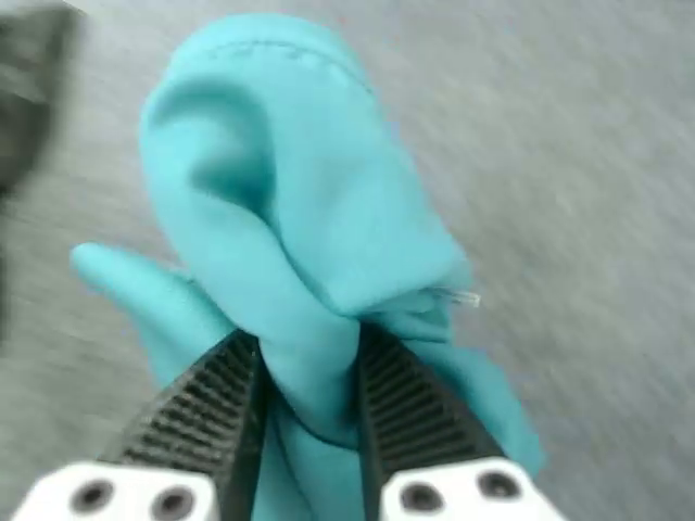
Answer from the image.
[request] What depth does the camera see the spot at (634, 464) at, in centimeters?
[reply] 25
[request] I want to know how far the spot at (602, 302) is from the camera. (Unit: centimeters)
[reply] 29
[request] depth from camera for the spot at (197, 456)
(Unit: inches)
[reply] 3
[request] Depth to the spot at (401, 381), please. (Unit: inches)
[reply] 4
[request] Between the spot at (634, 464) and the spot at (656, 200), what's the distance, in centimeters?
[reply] 16
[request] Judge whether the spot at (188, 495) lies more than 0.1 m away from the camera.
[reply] no
